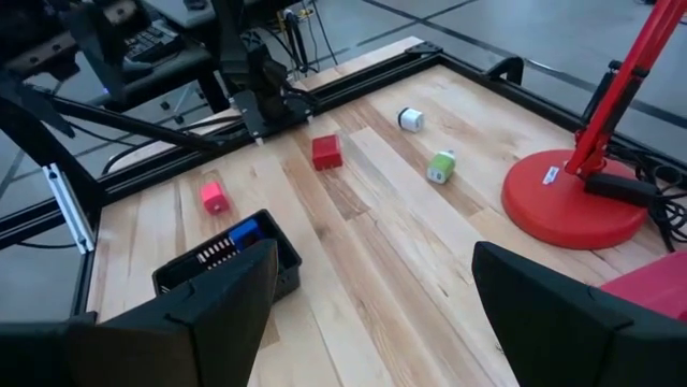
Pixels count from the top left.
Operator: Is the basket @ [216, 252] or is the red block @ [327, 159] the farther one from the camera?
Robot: the red block
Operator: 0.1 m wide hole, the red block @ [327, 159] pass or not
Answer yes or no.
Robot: yes
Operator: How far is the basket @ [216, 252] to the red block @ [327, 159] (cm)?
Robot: 22.4 cm
